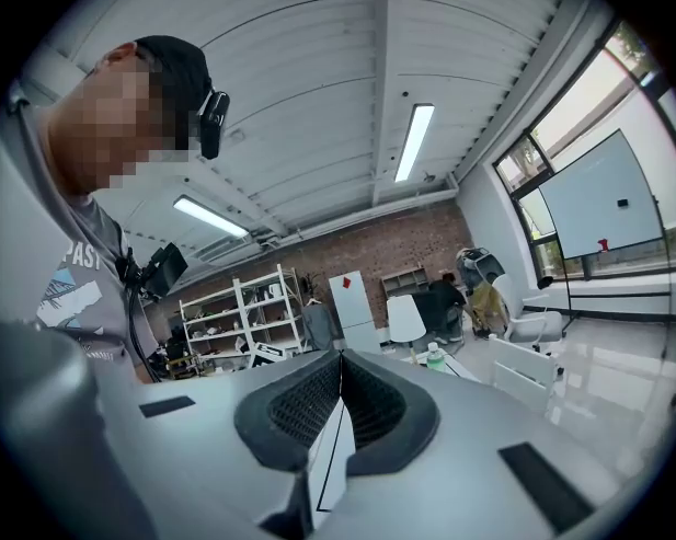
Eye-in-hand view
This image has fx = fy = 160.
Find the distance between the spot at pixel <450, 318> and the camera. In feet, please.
The depth is 6.4 ft.
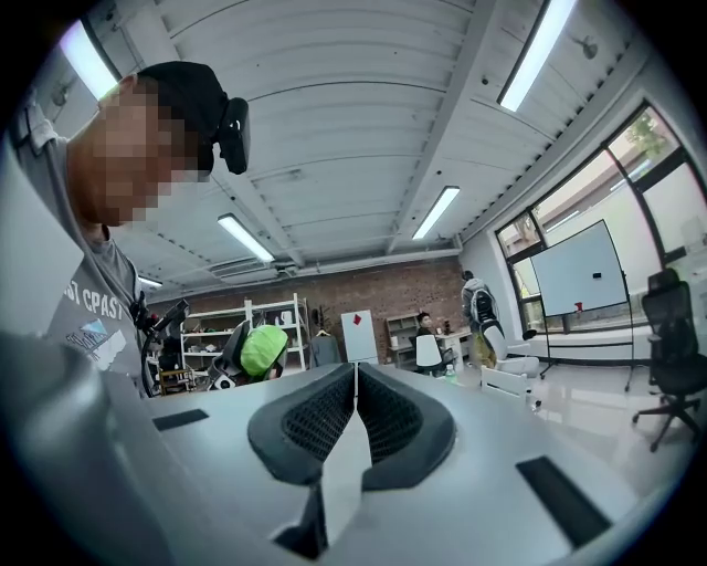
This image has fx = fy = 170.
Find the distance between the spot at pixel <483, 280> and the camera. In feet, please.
The depth is 10.4 ft.
